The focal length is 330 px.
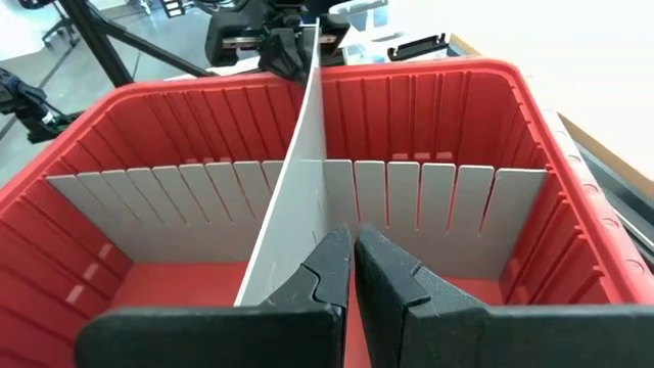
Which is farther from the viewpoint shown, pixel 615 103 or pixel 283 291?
pixel 615 103

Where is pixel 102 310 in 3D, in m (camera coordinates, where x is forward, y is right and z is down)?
(0.430, -0.290, 0.168)

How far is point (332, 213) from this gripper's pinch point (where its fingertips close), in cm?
26.0

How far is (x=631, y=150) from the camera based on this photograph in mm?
469

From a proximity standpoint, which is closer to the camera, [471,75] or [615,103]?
[471,75]

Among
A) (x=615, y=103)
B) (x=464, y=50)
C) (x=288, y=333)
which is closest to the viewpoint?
(x=288, y=333)

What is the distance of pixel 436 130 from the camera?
1.460 feet

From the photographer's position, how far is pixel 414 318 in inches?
2.12

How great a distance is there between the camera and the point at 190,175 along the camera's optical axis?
0.353 m

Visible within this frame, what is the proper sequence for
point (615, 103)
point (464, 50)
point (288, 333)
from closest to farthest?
1. point (288, 333)
2. point (615, 103)
3. point (464, 50)

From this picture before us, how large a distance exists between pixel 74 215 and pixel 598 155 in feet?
2.402

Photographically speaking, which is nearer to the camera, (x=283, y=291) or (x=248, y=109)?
(x=283, y=291)

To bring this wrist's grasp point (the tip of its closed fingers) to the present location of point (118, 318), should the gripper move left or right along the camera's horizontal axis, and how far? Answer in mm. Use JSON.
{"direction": "left", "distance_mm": 32}

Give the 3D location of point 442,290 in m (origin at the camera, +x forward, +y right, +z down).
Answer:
(0.064, 0.023, 0.021)

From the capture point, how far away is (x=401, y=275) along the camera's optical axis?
0.070 metres

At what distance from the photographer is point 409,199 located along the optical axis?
335 millimetres

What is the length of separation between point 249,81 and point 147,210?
201 millimetres

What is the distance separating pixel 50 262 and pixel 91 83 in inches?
118.08

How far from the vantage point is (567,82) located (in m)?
0.601

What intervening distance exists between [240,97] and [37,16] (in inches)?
172.45

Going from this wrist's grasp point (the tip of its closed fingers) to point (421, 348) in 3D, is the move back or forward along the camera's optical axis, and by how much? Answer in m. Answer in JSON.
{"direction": "back", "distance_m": 0.058}

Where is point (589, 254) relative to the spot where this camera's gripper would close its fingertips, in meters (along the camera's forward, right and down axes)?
(0.112, 0.168, 0.030)

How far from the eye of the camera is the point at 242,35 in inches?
14.90

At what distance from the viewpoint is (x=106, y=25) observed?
26.75 inches

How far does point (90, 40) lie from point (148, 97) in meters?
0.387

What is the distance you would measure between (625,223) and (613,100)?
0.800 ft

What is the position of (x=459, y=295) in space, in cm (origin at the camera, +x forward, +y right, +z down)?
(6.2, 2.5, 2.1)
